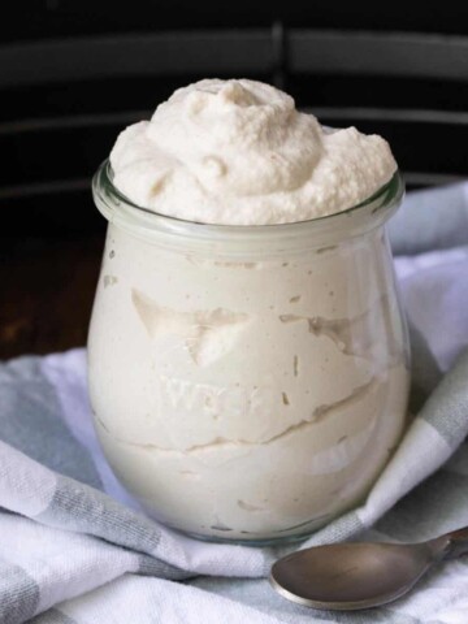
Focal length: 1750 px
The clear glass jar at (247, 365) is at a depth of 0.393 metres.
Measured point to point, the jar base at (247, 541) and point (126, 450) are 0.038 metres apart.
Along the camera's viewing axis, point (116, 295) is 0.409 metres out.
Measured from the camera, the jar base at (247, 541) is 0.426 metres away.
